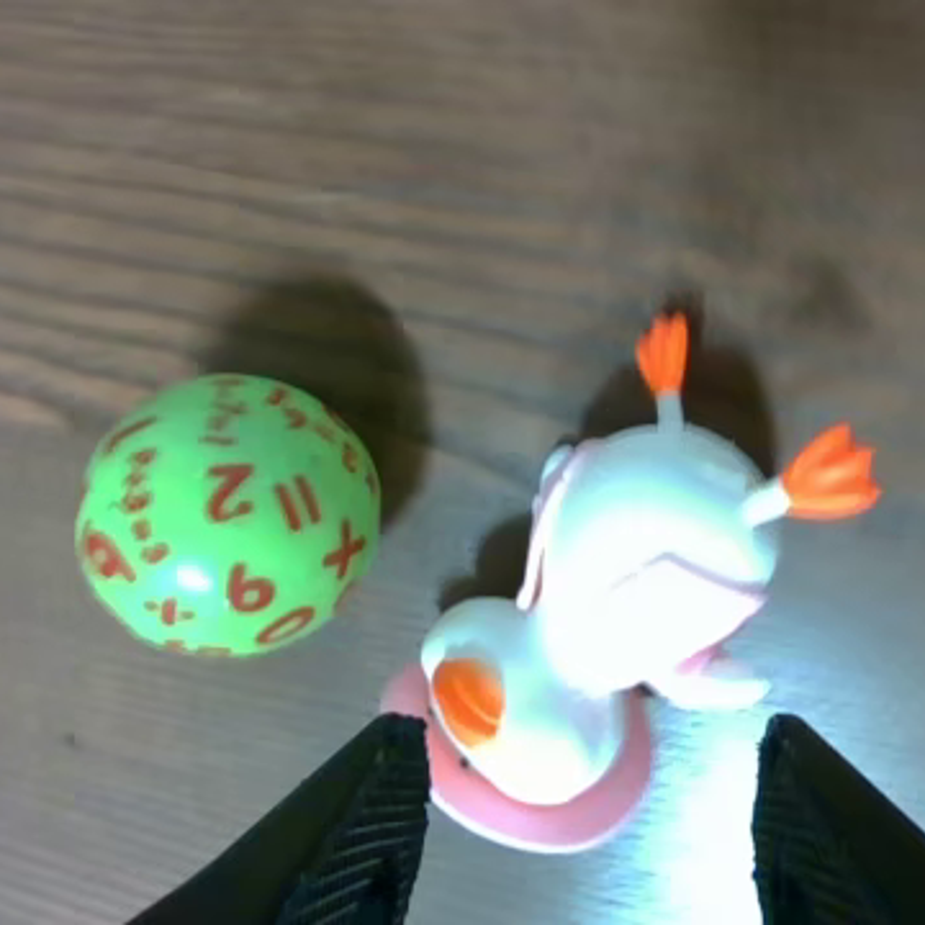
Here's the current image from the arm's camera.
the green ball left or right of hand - Left.
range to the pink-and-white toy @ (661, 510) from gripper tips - 82 millimetres.
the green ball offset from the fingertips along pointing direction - 77 millimetres.
